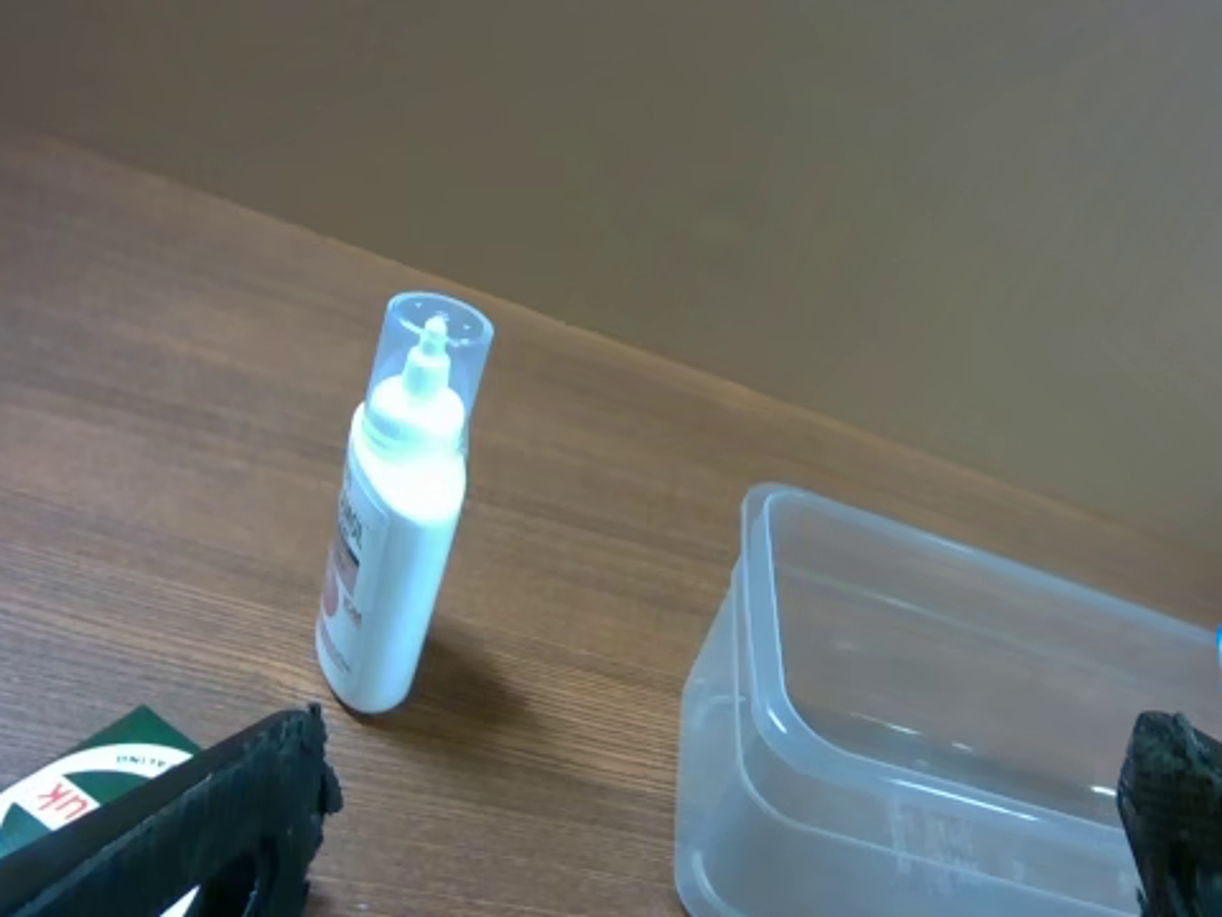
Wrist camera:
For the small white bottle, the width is 3.4 centimeters.
